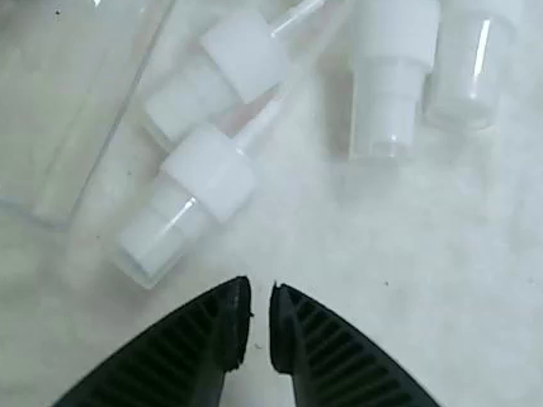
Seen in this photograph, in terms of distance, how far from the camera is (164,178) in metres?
0.164

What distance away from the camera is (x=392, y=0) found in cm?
16.0

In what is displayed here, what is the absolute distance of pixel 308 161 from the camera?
0.582 feet

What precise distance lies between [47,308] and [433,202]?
0.121 metres

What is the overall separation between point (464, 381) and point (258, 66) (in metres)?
0.109

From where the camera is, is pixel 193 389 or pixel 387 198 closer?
pixel 193 389

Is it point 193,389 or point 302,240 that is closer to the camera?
point 193,389

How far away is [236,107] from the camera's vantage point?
6.87 inches

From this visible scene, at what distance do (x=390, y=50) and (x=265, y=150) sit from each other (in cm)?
4.8

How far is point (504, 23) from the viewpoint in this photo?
0.165 m

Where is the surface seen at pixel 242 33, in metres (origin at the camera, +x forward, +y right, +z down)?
(0.166, -0.008, -0.049)

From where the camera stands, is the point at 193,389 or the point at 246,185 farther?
the point at 246,185

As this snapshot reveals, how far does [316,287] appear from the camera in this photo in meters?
0.169

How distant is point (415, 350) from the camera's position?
16.5cm

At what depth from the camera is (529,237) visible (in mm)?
169

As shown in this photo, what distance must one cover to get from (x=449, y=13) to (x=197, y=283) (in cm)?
11.0

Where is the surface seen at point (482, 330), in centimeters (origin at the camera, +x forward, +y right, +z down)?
(16.5, 6.1, 3.7)

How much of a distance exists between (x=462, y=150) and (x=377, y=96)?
36 mm

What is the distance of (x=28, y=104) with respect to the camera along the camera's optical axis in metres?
0.179

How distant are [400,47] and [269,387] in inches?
4.04

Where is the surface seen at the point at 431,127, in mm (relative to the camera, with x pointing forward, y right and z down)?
(176, 50, -24)
